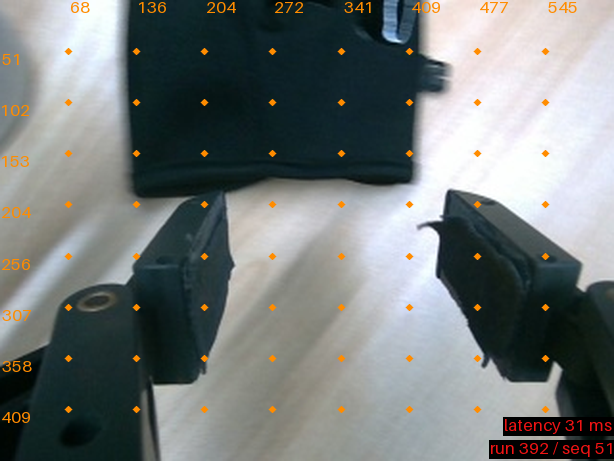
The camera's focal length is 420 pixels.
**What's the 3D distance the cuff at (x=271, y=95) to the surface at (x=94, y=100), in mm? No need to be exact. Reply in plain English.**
Straight-line distance, the cuff at (x=271, y=95) to the surface at (x=94, y=100): 58 mm.

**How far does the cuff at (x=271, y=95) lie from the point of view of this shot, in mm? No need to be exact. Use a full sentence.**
The image puts the cuff at (x=271, y=95) at a depth of 141 mm.

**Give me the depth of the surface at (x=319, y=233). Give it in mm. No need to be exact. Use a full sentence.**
In this image, the depth of the surface at (x=319, y=233) is roughly 139 mm.

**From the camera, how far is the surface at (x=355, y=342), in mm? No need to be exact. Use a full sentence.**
The distance from the camera to the surface at (x=355, y=342) is 137 mm.

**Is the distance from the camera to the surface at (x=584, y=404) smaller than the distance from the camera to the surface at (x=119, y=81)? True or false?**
True.

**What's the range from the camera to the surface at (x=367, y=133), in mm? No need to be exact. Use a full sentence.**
The surface at (x=367, y=133) lies at roughly 140 mm from the camera.

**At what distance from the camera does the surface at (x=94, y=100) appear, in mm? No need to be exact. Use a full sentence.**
The image puts the surface at (x=94, y=100) at a depth of 136 mm.

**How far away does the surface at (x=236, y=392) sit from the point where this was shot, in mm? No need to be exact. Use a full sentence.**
The camera is separated from the surface at (x=236, y=392) by 131 mm.

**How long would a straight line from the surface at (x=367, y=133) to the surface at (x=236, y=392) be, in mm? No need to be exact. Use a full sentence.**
distance from the surface at (x=367, y=133) to the surface at (x=236, y=392) is roughly 94 mm

